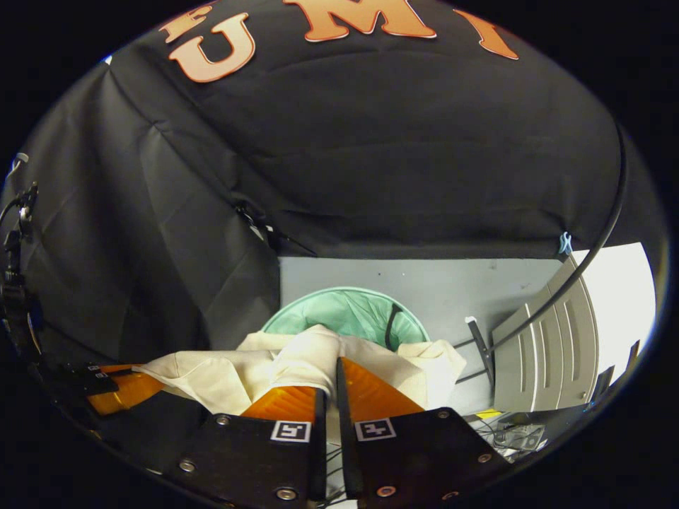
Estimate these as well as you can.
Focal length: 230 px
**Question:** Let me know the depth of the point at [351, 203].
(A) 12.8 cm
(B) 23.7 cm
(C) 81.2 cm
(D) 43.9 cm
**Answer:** (C)

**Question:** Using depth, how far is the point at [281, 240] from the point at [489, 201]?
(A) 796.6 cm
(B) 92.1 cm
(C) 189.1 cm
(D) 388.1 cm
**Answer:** (B)

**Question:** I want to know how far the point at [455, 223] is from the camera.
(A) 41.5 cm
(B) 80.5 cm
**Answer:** (B)

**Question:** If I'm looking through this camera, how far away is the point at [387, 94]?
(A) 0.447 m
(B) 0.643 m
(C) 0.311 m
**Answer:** (A)

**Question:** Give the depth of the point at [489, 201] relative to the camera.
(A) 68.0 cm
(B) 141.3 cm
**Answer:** (A)

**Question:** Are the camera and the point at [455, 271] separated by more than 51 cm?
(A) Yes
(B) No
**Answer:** (A)

